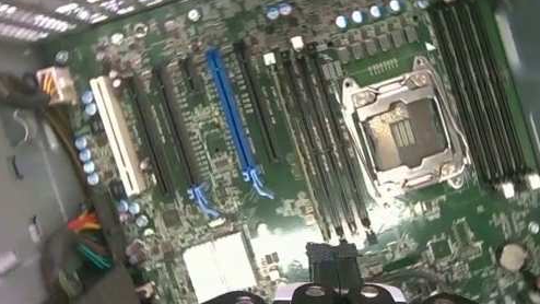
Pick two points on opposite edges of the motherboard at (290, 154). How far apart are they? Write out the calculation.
True size ~ 30.6 cm
Edges: (116, 211), (512, 83)
Size in the image = sqrt((512 - 116)**2 + (211 - 83)**2) = 416 px
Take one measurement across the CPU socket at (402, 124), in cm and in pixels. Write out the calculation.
True size ~ 8.2 cm
Edges: (389, 80), (422, 186)
Size in the image = sqrt((422 - 389)**2 + (186 - 80)**2) = 111 px
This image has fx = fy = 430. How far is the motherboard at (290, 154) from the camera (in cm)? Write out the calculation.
Depth = focal length * true size / size in the image = 430 * 30.6 / 416 = 31.6 cm
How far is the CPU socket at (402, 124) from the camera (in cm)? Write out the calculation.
Depth = focal length * true size / size in the image = 430 * 8.2 / 111 = 31.8 cm
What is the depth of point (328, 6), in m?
0.317
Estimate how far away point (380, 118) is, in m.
0.316
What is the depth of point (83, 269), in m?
0.280
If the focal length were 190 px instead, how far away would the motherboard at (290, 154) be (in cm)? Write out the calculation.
Depth = focal length * true size / size in the image = 190 * 30.6 / 416 = 14.0 cm
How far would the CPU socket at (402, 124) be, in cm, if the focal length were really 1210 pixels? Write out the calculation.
Depth = focal length * true size / size in the image = 1210 * 8.2 / 111 = 89.4 cm
